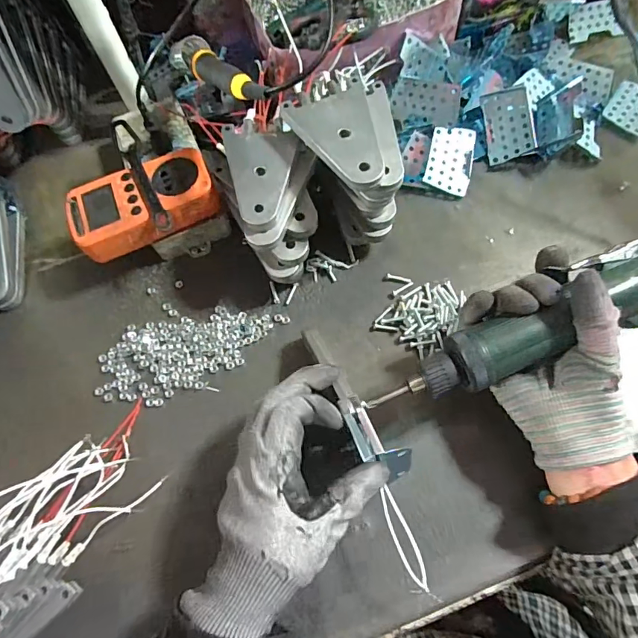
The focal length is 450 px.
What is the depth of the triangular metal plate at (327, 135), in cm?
34.9
